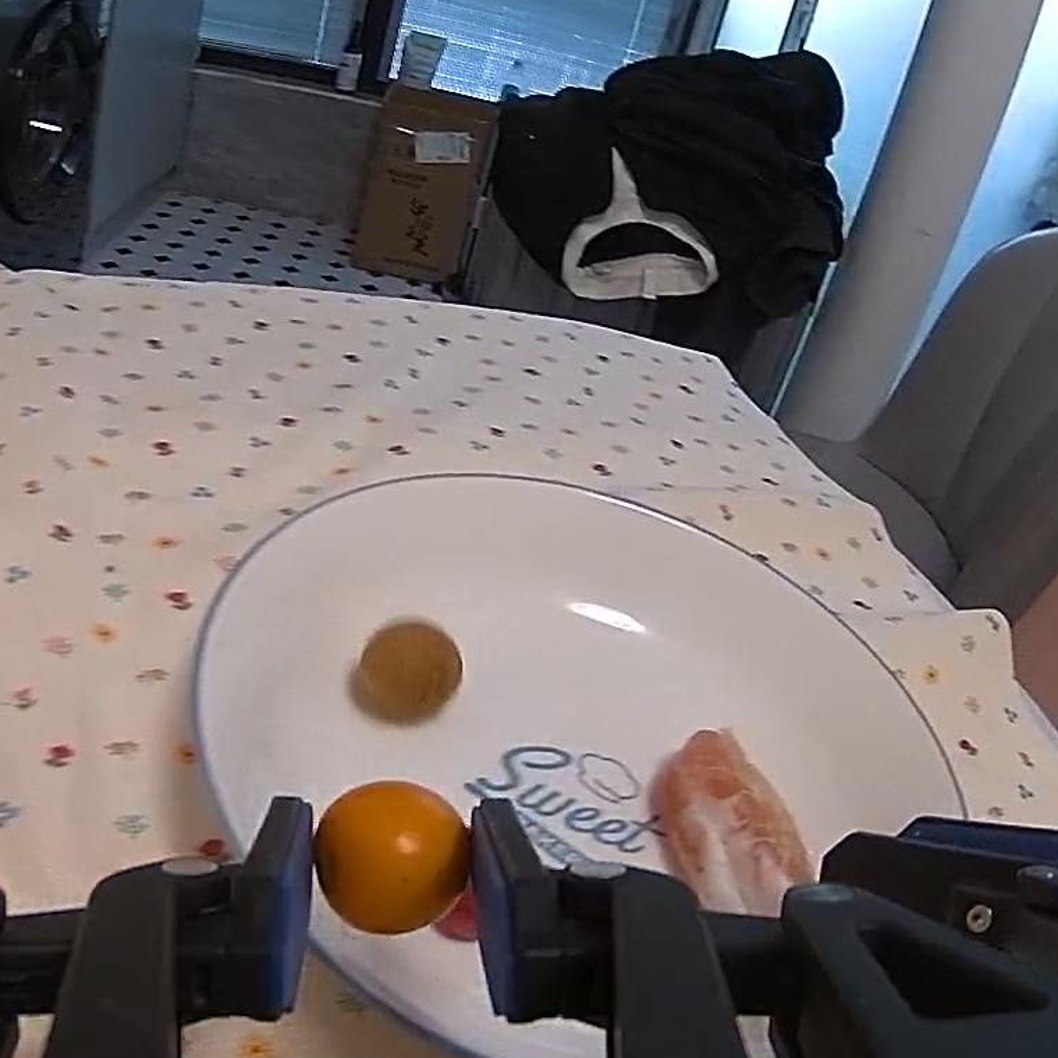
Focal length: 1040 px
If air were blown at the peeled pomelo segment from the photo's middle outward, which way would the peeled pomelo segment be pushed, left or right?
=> right
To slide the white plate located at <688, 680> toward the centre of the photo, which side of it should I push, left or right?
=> right
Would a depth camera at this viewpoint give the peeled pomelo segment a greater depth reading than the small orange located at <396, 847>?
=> yes
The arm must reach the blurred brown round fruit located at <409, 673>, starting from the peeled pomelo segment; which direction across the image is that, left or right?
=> left
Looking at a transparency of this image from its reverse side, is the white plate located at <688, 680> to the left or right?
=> left
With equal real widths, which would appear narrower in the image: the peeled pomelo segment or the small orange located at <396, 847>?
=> the peeled pomelo segment
